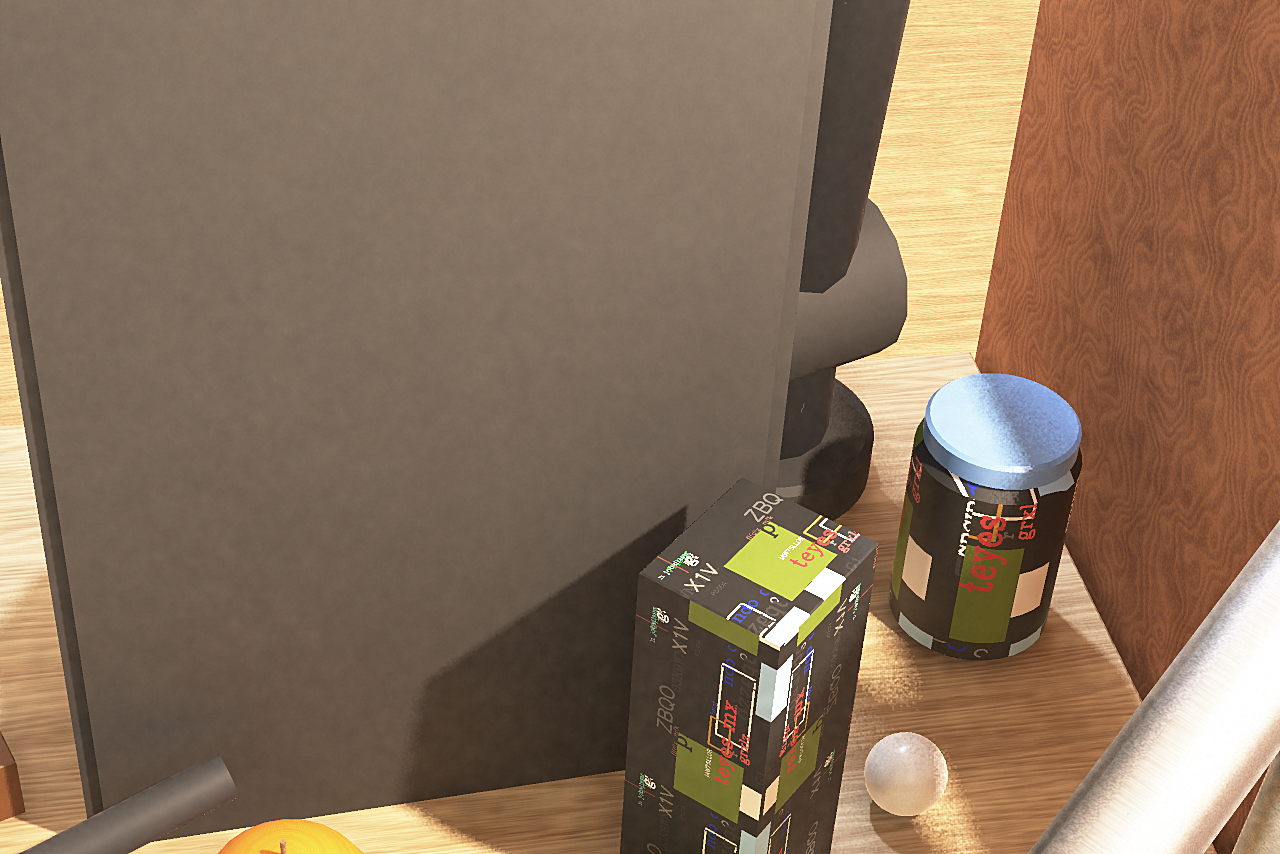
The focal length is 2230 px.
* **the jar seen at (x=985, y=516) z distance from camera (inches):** 43.0
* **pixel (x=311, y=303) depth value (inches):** 34.3
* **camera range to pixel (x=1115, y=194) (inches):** 45.2
